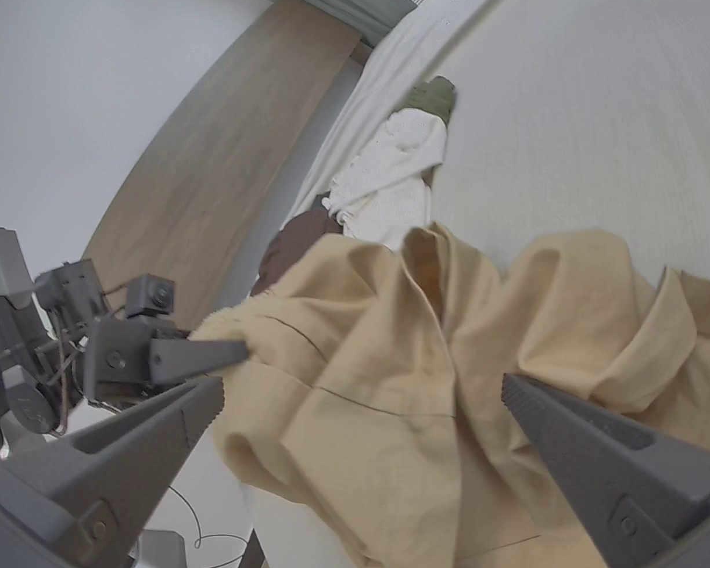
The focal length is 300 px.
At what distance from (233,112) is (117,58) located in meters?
0.50

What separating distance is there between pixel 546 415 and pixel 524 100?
0.27 m

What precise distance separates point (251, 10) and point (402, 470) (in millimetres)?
1500

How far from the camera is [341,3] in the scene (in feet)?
2.82

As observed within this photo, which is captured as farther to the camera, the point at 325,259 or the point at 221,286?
the point at 221,286

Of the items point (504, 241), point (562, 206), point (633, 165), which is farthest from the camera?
point (504, 241)

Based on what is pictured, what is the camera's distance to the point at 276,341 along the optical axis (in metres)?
0.15

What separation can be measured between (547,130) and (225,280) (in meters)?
0.83

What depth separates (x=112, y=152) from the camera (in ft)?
2.32

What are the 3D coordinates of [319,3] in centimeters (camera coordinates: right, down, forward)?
(-15.4, -111.6, 88.5)

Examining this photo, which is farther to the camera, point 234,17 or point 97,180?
point 234,17

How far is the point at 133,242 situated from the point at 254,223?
0.35 m

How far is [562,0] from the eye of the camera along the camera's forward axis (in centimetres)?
19.0

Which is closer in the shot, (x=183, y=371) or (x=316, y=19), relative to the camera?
(x=183, y=371)

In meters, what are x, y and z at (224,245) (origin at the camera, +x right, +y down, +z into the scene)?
(-0.373, -0.102, 0.817)

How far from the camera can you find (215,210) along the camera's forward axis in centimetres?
80.5

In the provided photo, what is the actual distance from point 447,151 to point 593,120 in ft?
0.54

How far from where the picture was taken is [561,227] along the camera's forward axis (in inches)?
6.28

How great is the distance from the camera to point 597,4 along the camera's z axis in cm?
15.0

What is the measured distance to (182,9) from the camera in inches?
30.03

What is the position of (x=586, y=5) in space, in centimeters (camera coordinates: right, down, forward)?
(22.7, -25.5, 16.2)

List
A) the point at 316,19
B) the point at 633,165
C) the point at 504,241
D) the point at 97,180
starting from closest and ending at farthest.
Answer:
the point at 633,165, the point at 504,241, the point at 97,180, the point at 316,19

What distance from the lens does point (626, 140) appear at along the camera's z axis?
12.8 centimetres
